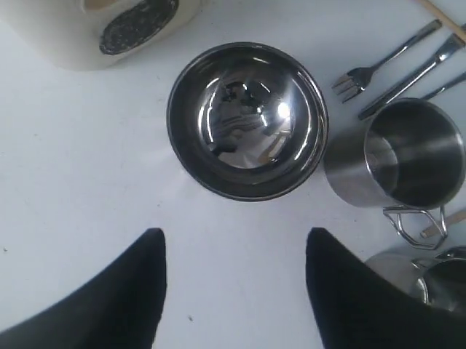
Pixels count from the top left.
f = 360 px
### Moving forward 300 millimetres along where it's aimed, does the hand stay short of the steel bowl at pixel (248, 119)? Yes or no?
No.

### What's the approach distance from the fingertips to the chopstick at pixel (453, 28) in millimetres? Say it as you would aloud.
Three hundred millimetres.

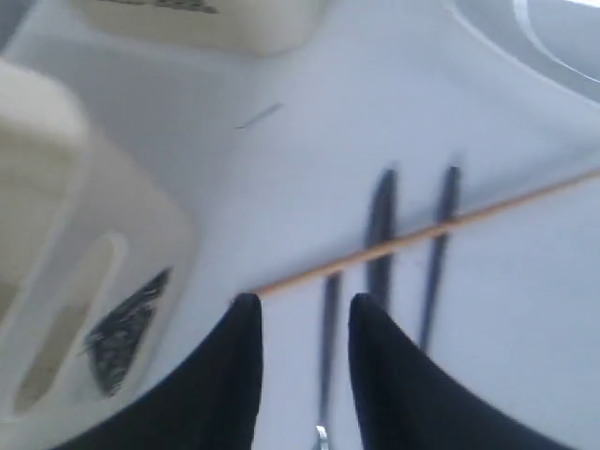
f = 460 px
### Moving forward 99 millimetres along where it's aimed, does the hand stay short of the chopstick at pixel (392, 246)? Yes or no?
Yes.

